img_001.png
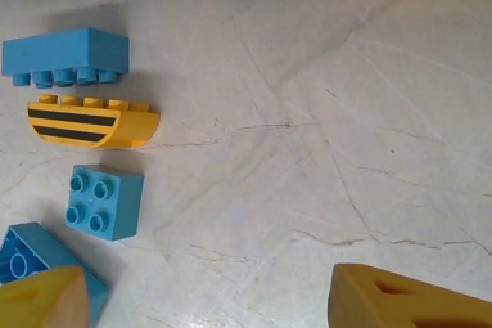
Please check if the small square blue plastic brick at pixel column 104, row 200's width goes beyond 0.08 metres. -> No.
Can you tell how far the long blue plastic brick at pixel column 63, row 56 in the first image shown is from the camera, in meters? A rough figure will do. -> 0.25 metres.
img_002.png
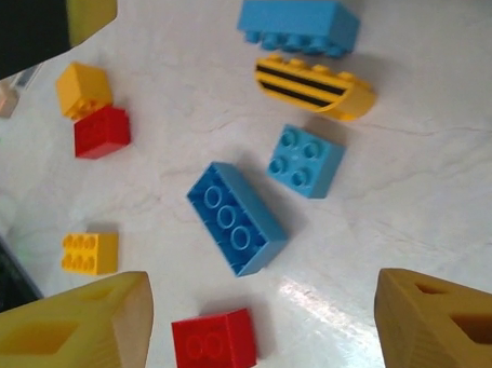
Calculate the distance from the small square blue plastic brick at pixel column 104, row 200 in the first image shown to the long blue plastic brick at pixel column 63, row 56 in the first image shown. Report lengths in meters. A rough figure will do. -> 0.07 metres.
